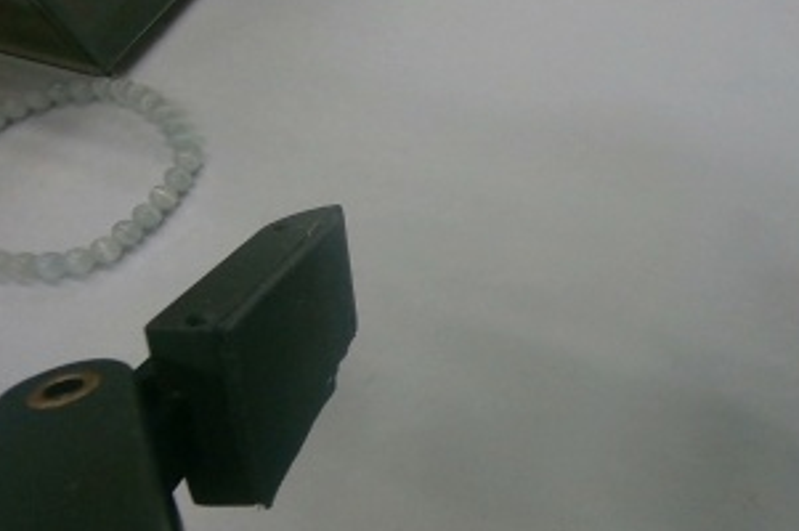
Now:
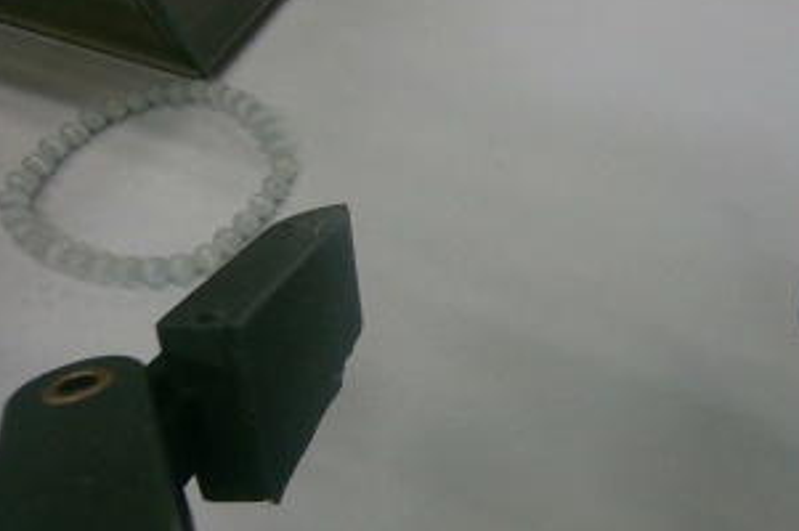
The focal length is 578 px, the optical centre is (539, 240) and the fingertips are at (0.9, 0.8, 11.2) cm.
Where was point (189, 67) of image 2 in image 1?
[92, 65]
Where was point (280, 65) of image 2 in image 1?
[188, 61]
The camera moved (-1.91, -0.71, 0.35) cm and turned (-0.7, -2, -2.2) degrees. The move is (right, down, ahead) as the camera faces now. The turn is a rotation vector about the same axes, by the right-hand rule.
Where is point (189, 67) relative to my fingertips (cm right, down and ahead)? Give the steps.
Same point in image 1: (92, 65)
Lens distortion: small
Corrected for the turn = (92, 65) rotated by (0.7, 2, 2.2) degrees = (129, 46)
Disparity in x = 129 - 189 = -60 px
Pixels from centre = 129 - 539 = -410 px
Depth = (focal length * move right - pixels from centre * move ahead) / disparity = (578 * (-1.91) - (-410) * 0.35) / (-60) = (-1103.98 - (-143.5)) / (-60) = -960.48 / (-60) = 16.0 cm
Right of the camera = (x - centre x) * depth / focal length = (189 - 539) * 16.0 / 578 = -9.7 cm
Down from the camera = (y - centre y) * depth / focal length = (67 - 240) * 16.0 / 578 = -4.8 cm
From the fingertips = (right, down, depth) - fingertips = (-9.7, -4.8, 16.0) - (0.9, 0.8, 11.2) = (-10.6, -5.6, 4.8) cm
Would closing now pinch that exact spot? no
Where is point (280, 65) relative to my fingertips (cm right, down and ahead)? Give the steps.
Same point in image 1: (188, 61)
Lens distortion: small
Corrected for the turn = (188, 61) rotated by (0.7, 2, 2.2) degrees = (221, 44)
Disparity in x = 221 - 280 = -59 px
Pixels from centre = 221 - 539 = -318 px
Depth = (focal length * move right - pixels from centre * move ahead) / disparity = (578 * (-1.91) - (-318) * 0.35) / (-59) = (-1103.98 - (-111.3)) / (-59) = -992.68 / (-59) = 16.8 cm
Right of the camera = (x - centre x) * depth / focal length = (280 - 539) * 16.8 / 578 = -7.5 cm
Down from the camera = (y - centre y) * depth / focal length = (65 - 240) * 16.8 / 578 = -5.1 cm
From the fingertips = (right, down, depth) - fingertips = (-7.5, -5.1, 16.8) - (0.9, 0.8, 11.2) = (-8.4, -5.9, 5.6) cm
Would closing now pinch that exact spot? no
